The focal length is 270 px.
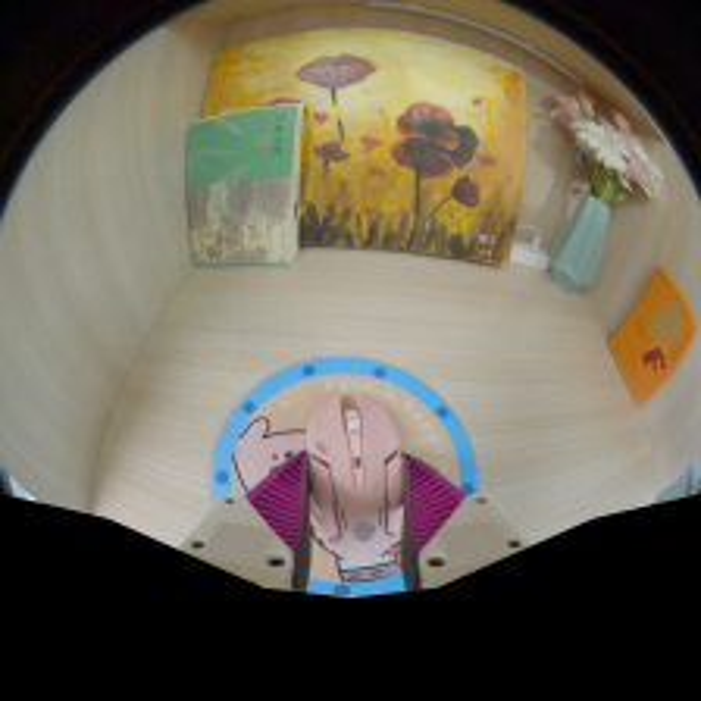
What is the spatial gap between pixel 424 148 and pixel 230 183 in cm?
26.7

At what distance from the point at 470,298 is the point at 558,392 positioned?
0.17m

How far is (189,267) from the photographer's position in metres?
0.36

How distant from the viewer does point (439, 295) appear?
1.103 ft

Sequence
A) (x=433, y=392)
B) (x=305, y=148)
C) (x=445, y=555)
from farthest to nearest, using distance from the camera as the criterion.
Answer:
(x=305, y=148), (x=433, y=392), (x=445, y=555)

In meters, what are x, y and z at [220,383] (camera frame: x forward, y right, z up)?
(0.239, -0.124, -0.032)

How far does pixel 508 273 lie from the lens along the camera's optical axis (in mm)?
391

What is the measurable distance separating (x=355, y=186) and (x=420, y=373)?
0.880 feet

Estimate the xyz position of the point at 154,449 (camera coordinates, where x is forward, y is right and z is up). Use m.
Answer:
(0.187, -0.178, -0.090)

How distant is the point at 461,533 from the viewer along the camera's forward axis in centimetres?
7.3

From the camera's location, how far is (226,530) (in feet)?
0.24

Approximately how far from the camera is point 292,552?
0.07 metres

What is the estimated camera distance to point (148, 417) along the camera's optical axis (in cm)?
20.6

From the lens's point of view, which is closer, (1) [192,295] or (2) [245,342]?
(2) [245,342]

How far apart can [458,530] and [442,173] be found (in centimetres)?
39.6

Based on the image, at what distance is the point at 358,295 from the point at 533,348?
9.08 inches

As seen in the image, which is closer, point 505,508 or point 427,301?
point 505,508

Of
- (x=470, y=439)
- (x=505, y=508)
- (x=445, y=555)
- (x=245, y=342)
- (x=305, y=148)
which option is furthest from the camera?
(x=305, y=148)

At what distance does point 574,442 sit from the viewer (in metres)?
0.20

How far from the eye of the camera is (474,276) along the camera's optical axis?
0.37 metres

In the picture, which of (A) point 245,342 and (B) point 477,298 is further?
(B) point 477,298

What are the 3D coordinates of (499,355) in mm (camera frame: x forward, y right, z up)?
(275, 166, -6)

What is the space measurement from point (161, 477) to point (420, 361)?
0.27 m
